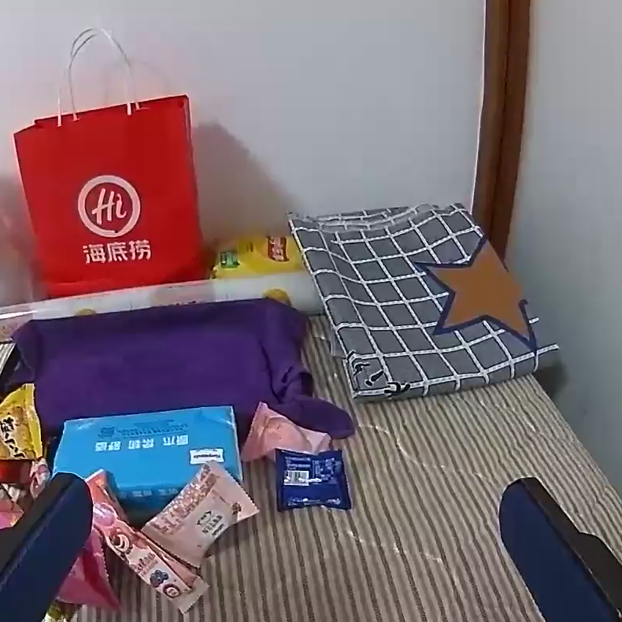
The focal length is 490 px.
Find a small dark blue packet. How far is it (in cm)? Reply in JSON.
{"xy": [306, 478], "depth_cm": 38.8}
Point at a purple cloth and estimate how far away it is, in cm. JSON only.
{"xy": [205, 353], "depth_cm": 55.7}
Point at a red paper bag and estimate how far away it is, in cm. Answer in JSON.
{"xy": [109, 175], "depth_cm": 54.2}
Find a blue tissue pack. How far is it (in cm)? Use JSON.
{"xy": [153, 453], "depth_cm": 36.2}
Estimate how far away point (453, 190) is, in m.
0.752
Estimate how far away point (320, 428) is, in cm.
45.5
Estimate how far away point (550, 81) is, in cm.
54.5
